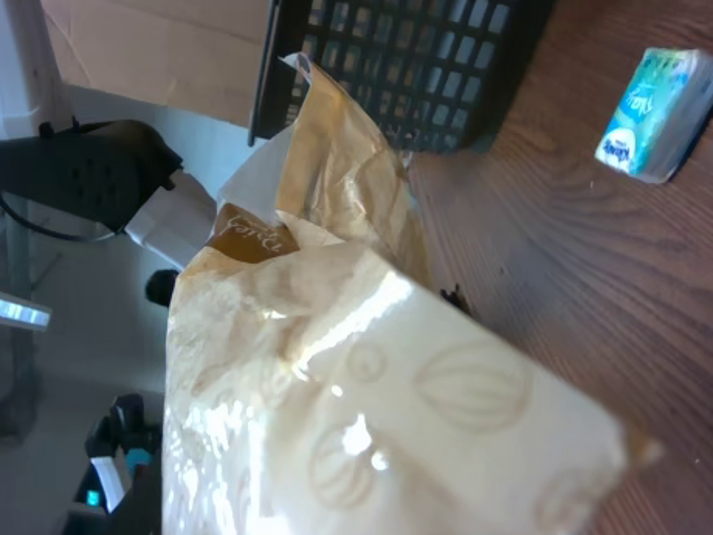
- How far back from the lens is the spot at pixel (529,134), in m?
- It's roughly 0.53 meters from the lens.
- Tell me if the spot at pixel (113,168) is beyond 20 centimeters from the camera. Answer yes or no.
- Yes
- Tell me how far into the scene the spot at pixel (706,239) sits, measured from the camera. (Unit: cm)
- Approximately 30 centimeters.
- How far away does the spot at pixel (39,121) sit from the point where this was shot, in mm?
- It's roughly 336 millimeters from the lens.
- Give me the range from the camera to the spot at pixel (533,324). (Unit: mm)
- Close to 441 millimeters.
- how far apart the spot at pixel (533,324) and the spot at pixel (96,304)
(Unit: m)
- It's about 3.42 meters.
